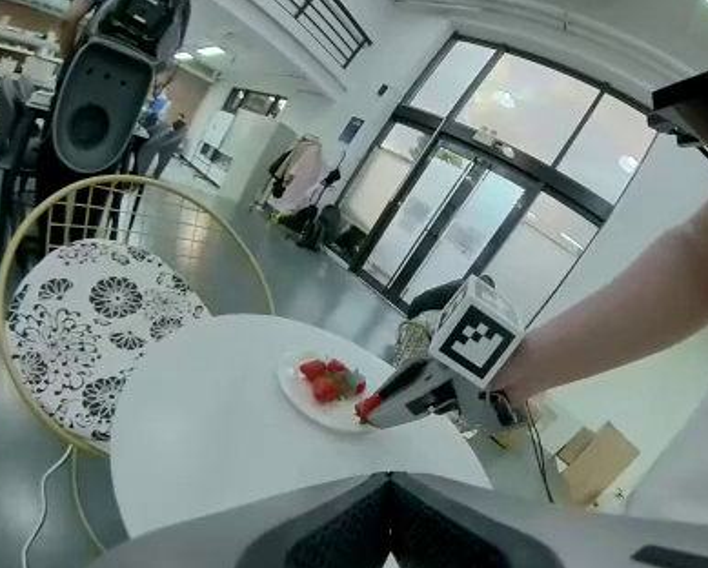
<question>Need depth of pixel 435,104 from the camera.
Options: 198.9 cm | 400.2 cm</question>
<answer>400.2 cm</answer>
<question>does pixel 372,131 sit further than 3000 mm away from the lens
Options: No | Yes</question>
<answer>Yes</answer>
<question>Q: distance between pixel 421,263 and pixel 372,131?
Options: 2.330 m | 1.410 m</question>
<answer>2.330 m</answer>
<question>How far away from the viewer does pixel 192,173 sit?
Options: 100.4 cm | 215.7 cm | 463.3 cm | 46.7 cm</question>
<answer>463.3 cm</answer>
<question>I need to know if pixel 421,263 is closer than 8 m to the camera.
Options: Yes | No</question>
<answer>Yes</answer>
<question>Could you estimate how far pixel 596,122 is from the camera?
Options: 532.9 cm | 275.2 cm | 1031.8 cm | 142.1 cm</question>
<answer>275.2 cm</answer>
